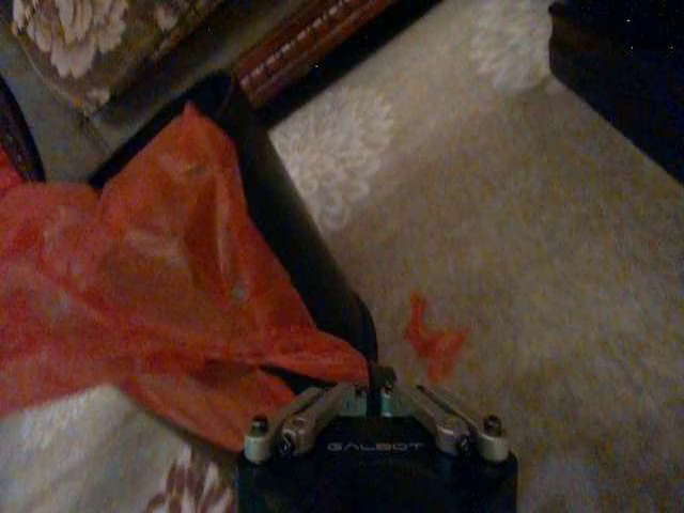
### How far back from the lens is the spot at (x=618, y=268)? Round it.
32cm

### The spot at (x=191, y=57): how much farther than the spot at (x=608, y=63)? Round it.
37cm

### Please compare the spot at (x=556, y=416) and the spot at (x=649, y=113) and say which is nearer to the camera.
The spot at (x=556, y=416)

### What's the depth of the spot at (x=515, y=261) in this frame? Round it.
38cm

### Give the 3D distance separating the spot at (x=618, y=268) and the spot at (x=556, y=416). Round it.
13cm

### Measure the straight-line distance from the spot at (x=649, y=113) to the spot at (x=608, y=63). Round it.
6cm

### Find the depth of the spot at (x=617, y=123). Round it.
40cm

